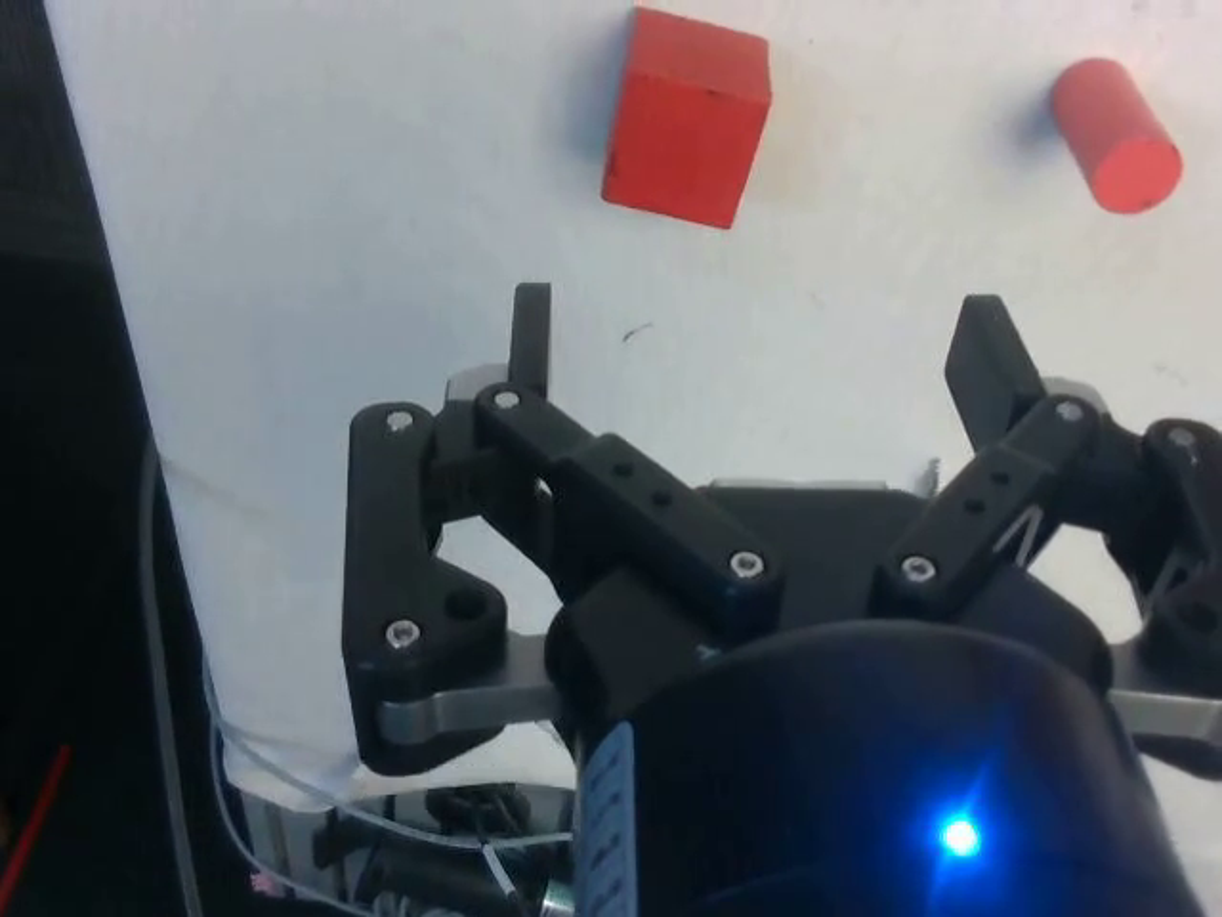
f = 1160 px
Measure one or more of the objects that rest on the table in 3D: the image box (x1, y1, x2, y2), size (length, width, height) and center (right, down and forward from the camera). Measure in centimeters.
- red cylinder: [1052, 59, 1182, 214]; [3.0, 2.7, 6.0]; [17.1, -11.4, 40.4] cm
- red cube: [603, 8, 771, 227]; [5.1, 4.8, 5.4]; [2.6, -12.3, 41.5] cm

